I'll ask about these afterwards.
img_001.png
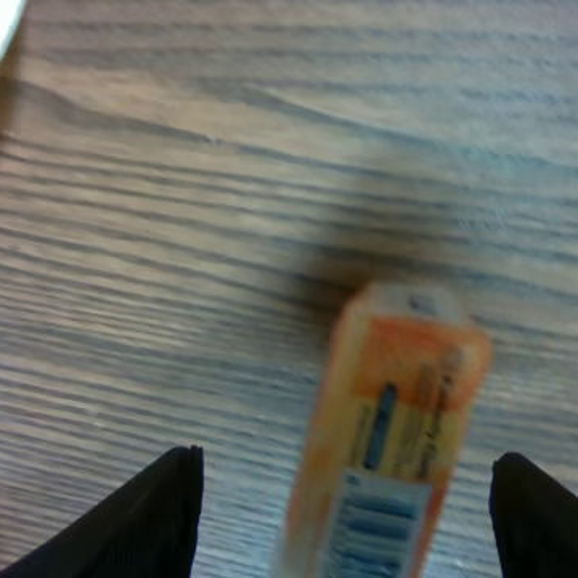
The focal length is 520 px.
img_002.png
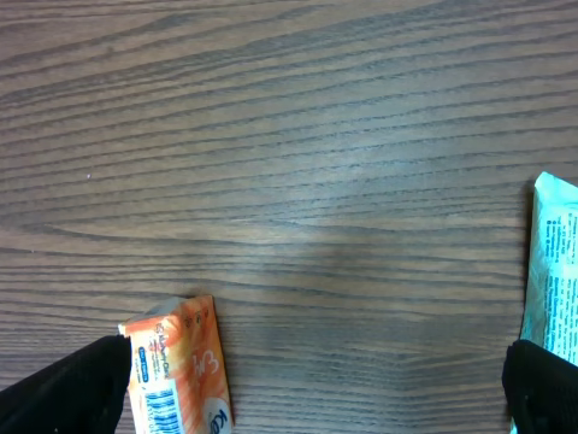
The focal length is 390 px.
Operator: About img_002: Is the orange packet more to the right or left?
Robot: Left.
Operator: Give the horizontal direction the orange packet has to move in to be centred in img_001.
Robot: Left.
